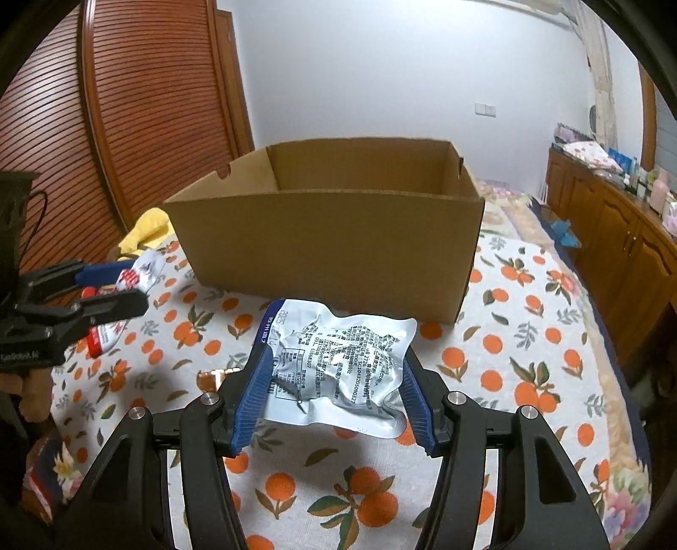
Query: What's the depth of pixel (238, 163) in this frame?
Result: It's 34.3 cm away.
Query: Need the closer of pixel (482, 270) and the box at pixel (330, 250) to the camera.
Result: The box at pixel (330, 250) is nearer the lens.
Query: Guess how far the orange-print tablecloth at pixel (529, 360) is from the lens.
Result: 17.4 cm from the camera.
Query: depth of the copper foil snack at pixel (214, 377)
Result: Estimated at 20.2 cm.
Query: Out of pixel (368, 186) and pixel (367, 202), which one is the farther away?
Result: My answer is pixel (368, 186).
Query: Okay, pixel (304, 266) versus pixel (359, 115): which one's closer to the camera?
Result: That would be pixel (304, 266).
